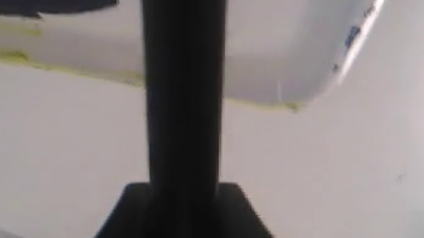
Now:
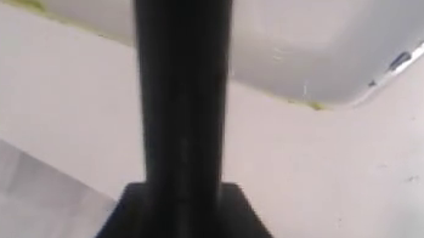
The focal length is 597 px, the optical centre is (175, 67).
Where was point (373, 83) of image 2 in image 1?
[336, 66]
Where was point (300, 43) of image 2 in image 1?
[265, 44]
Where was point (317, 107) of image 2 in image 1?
[294, 107]
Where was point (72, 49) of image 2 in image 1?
[59, 103]
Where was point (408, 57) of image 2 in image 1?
[359, 31]
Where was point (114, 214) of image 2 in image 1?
on the gripper
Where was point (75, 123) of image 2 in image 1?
[75, 192]
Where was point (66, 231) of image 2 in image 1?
out of view
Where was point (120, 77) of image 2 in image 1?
[110, 124]
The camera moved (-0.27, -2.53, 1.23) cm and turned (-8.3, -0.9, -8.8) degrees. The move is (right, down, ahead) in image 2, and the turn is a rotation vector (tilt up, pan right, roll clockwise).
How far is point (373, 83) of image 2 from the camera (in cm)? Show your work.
Match in image 1: (336, 66)
Lens distortion: small
Corrected for the turn = (336, 66) rotated by (8.3, 0.9, 8.8) degrees = (352, 5)
Disparity in y = 5 - 83 = -78 px
Pixels from centre = 5 - 67 = -62 px
Depth = (focal length × move down - pixels from centre × move ahead) / disparity = (597 × (-2.53) - (-62) × 1.23) / (-78) = (-1510.41 - (-76.26)) / (-78) = -1434.15 / (-78) = 18.4 cm
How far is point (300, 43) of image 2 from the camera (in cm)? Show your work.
Match in image 1: (265, 44)
Lens distortion: small
Corrected for the turn = (265, 44) rotated by (8.3, 0.9, 8.8) degrees = (285, -28)
Disparity in y = -28 - 43 = -71 px
Pixels from centre = -28 - 67 = -95 px
Depth = (focal length × move down - pixels from centre × move ahead) / disparity = (597 × (-2.53) - (-95) × 1.23) / (-71) = (-1510.41 - (-116.85)) / (-71) = -1393.56 / (-71) = 19.6 cm
